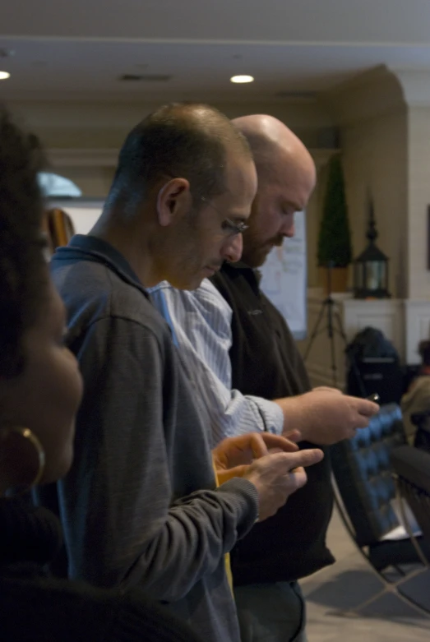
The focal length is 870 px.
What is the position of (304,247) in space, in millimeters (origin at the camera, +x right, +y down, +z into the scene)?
(838, -692, 8133)

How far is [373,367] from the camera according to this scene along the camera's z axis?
713 cm

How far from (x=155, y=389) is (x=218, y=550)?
0.77 ft

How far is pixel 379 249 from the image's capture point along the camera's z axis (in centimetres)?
808

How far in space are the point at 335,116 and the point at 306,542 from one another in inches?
308

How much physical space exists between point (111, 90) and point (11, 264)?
26.1ft

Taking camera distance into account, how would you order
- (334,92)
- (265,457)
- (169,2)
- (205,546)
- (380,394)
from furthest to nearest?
(334,92)
(380,394)
(169,2)
(265,457)
(205,546)

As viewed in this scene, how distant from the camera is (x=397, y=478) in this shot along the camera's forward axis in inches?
121

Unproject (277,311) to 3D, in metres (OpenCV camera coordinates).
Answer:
(0.14, -0.02, 1.96)

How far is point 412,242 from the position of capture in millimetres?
7688

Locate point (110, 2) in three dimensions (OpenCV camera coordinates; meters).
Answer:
(-0.64, -1.95, 5.34)

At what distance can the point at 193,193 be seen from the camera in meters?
1.23

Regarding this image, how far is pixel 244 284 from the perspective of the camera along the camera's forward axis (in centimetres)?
180

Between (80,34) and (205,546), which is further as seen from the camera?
(80,34)

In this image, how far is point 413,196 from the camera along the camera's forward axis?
7648mm

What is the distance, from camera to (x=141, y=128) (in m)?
1.27

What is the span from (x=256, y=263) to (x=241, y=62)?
5.46 meters

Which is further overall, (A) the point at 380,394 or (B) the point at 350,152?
(B) the point at 350,152

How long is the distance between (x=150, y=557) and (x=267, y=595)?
68 cm

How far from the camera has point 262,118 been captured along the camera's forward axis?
6.41 ft

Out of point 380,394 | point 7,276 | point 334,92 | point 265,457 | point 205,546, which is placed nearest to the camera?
point 7,276

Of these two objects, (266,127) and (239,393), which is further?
(266,127)

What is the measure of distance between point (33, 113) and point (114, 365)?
8.19 m
